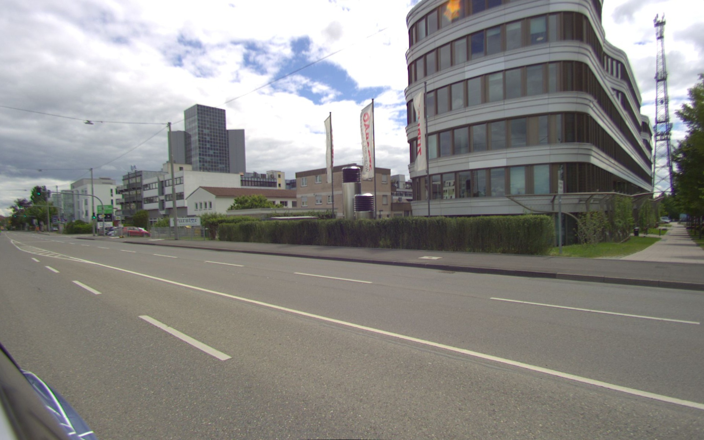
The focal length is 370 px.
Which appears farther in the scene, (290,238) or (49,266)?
(290,238)

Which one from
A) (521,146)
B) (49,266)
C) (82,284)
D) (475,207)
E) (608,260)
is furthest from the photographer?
(475,207)

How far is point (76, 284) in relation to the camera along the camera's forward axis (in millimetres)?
9607

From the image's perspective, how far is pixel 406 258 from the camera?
13311 millimetres

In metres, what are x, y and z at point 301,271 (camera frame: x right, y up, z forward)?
(-1.40, -1.61, 11.45)

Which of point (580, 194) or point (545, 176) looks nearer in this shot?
point (580, 194)

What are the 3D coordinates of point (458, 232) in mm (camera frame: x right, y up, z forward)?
(4568, -538, 14886)

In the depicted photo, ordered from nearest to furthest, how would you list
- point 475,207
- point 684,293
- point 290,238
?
point 684,293 → point 290,238 → point 475,207

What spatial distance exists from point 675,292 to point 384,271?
22.1ft

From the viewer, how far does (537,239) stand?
1294 cm

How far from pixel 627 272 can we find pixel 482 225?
5.72 meters

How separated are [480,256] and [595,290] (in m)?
5.29

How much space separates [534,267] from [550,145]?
19.5 m

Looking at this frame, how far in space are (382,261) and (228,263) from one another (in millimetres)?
6191

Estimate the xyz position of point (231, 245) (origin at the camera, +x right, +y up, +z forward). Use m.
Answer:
(-7.56, -1.69, 24.08)

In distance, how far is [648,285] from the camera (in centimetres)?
792

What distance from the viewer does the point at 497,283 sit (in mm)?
8586

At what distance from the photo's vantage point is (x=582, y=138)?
26390 millimetres

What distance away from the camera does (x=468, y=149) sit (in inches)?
1141

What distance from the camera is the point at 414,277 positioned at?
32.3 ft

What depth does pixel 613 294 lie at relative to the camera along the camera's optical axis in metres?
7.15

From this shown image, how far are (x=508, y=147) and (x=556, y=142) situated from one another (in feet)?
10.4

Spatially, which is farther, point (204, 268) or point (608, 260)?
point (204, 268)
